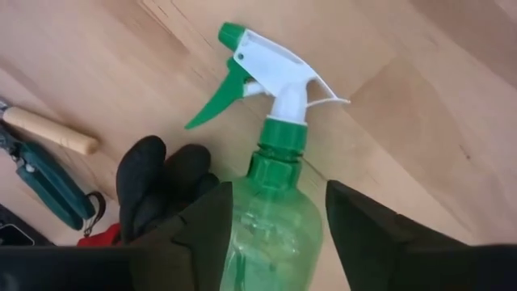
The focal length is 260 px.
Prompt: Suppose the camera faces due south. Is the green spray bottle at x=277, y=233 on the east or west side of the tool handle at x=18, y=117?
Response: west

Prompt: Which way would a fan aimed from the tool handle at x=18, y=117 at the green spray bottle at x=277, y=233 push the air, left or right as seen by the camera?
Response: right

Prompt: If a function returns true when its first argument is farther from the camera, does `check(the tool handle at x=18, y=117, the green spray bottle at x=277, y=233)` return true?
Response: yes

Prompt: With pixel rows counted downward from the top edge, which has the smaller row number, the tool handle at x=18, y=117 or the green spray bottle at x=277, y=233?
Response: the tool handle

